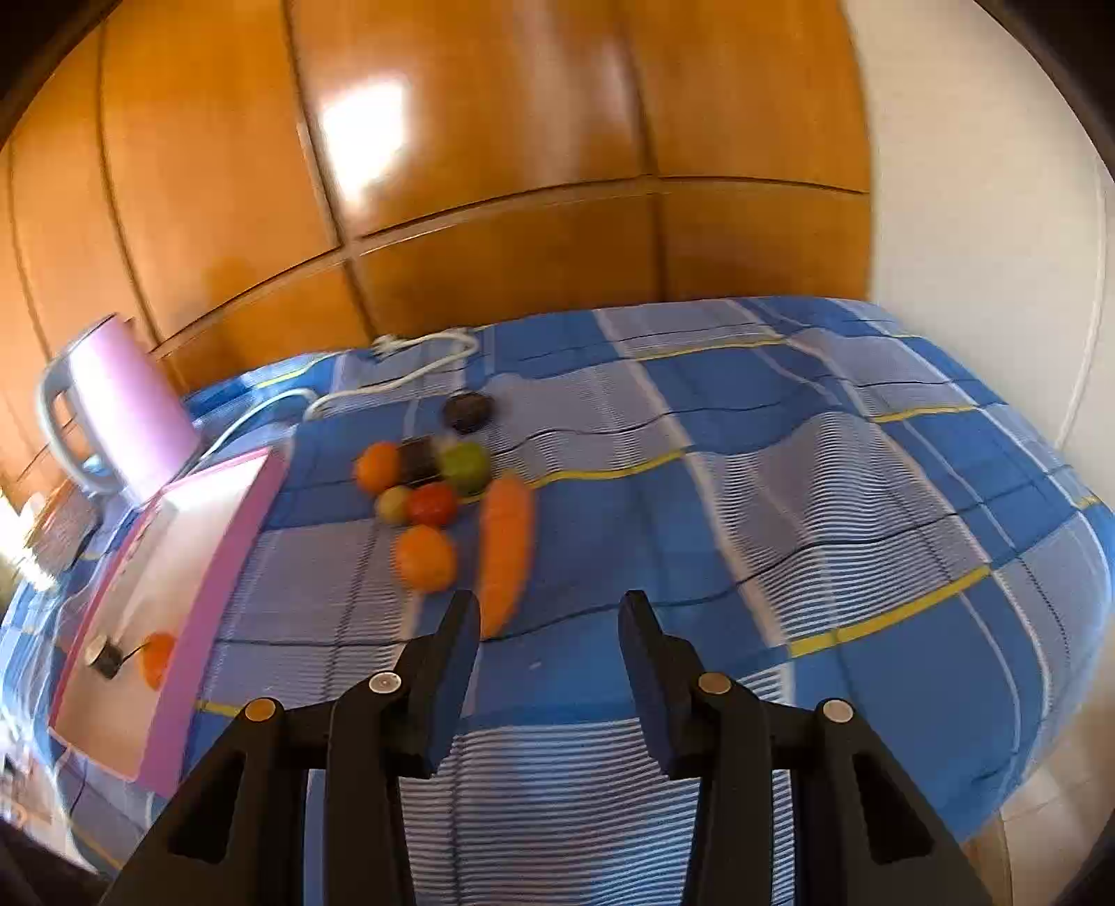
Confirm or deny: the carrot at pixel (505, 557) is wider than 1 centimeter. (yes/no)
yes
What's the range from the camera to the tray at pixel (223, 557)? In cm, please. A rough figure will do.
It's roughly 23 centimeters from the lens.
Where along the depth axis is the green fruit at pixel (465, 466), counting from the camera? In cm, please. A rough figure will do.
It's about 27 centimeters away.
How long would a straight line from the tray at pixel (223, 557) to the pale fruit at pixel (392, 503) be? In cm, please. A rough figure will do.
That's roughly 14 centimeters.
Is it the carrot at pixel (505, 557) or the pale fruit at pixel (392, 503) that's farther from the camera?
That would be the pale fruit.
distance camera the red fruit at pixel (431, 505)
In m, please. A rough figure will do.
Estimated at 0.25 meters.
